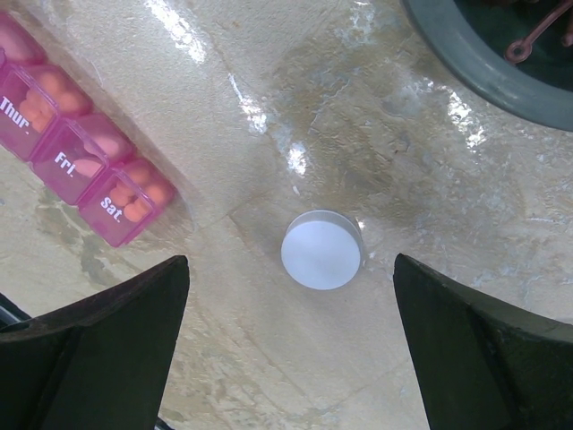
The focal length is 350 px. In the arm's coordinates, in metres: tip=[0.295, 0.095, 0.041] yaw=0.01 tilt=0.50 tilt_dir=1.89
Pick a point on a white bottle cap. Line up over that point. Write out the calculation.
White bottle cap: pixel (322, 250)
Where the gripper would land: (297, 240)
Error right in the picture ≈ 0.012 m
Error up in the picture ≈ -0.004 m
Picture right, in the arm's axes = (cos(yaw), sin(yaw)) = (cos(0.01), sin(0.01)) = (1.000, 0.010)
Picture up, in the arm's axes = (-sin(yaw), cos(yaw)) = (-0.010, 1.000)
Move = error right × picture right + error up × picture up = 0.012 × (1.000, 0.010) + (-0.004) × (-0.010, 1.000) = (0.012, -0.004) m
New position = tip + move = (0.295, 0.095) + (0.012, -0.004) = (0.307, 0.091) m
Distance to move = √(0.012² + (-0.004)²) = 0.013 m
Lined up before moving (within 0.02 m)? 0.013 < 0.02, so yes
